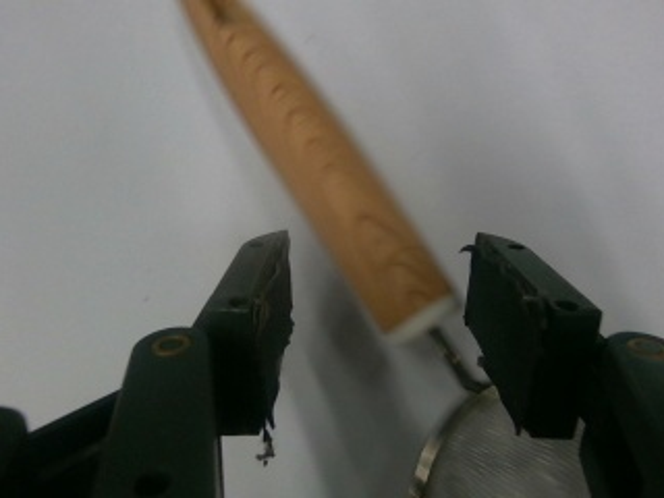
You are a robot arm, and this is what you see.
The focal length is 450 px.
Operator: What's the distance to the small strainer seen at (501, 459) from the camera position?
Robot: 10.6 centimetres.
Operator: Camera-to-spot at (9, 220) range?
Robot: 13.6 centimetres.
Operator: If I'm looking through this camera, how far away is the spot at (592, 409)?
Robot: 6.8 centimetres.
